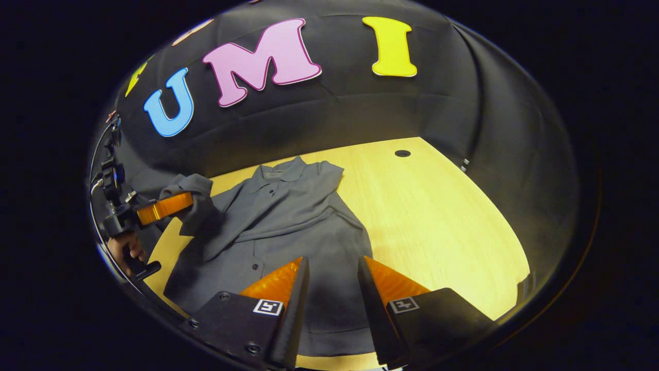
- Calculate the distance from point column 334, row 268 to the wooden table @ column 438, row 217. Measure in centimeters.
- That's roughly 24.7cm.
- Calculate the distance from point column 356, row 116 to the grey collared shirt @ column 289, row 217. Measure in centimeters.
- That's roughly 46.1cm.
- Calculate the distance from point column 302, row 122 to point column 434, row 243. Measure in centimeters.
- That's roughly 57.3cm.
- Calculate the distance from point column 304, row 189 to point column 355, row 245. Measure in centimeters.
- That's roughly 22.7cm.
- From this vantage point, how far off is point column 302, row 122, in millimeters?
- That's 550mm.
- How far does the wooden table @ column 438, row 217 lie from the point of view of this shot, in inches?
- The wooden table @ column 438, row 217 sits about 11.8in away.
